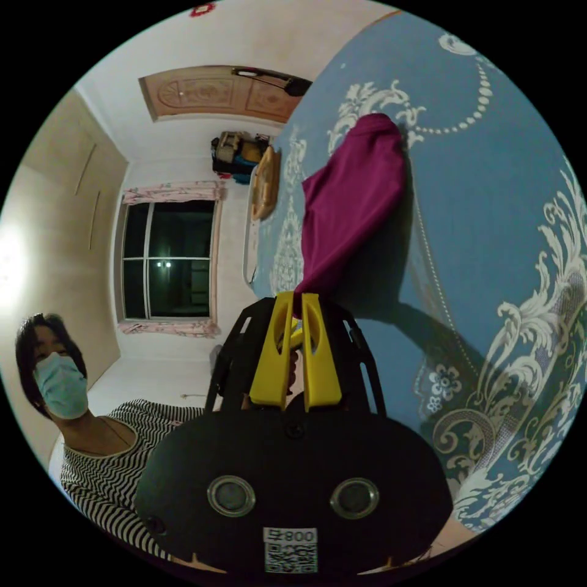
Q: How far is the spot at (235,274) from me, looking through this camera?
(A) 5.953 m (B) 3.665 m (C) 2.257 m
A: B
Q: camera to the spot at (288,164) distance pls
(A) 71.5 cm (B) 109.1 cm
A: A
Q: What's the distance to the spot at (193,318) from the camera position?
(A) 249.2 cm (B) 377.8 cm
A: B
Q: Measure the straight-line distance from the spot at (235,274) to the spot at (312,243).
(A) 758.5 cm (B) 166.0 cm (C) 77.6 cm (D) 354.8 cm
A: D
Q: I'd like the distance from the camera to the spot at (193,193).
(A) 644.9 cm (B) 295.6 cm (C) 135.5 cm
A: B
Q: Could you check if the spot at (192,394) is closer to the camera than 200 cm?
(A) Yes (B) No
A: B
